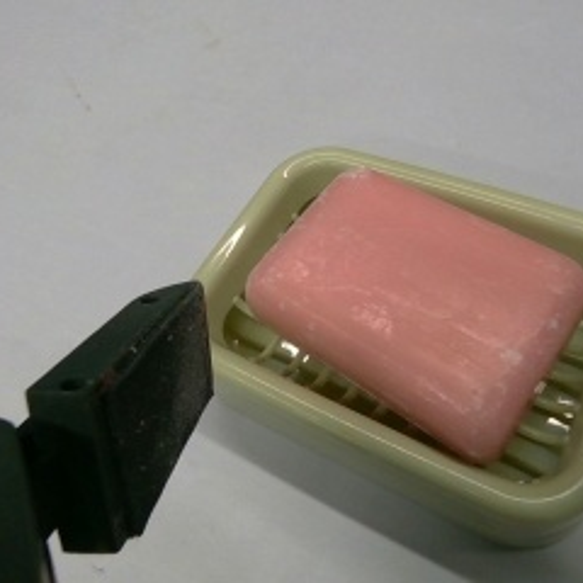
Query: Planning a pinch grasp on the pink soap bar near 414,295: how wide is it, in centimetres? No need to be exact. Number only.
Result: 5
